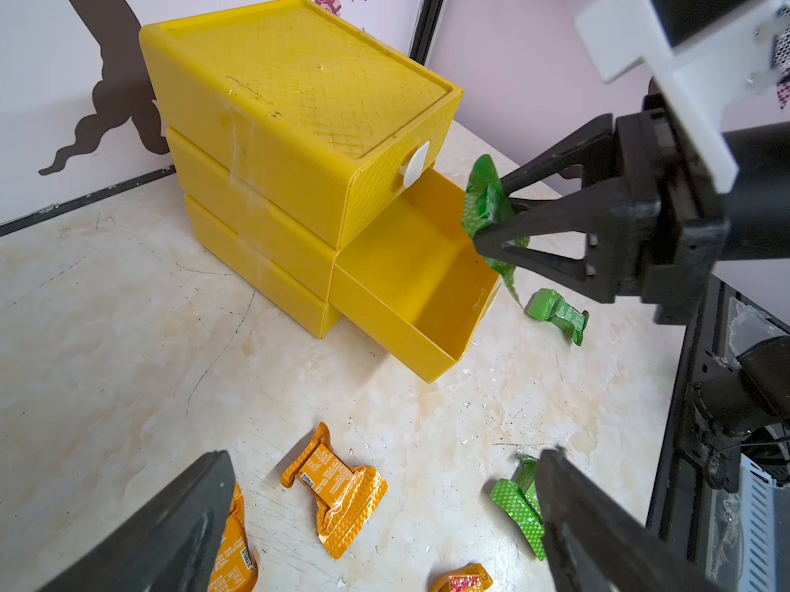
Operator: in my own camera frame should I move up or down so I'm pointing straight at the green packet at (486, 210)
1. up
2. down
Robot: 1. up
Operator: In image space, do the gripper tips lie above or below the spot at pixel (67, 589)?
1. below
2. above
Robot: 2. above
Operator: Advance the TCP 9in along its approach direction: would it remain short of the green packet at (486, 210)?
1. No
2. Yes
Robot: 1. No
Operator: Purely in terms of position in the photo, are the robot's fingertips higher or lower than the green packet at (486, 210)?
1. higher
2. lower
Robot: 2. lower
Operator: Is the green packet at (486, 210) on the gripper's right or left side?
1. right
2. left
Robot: 1. right
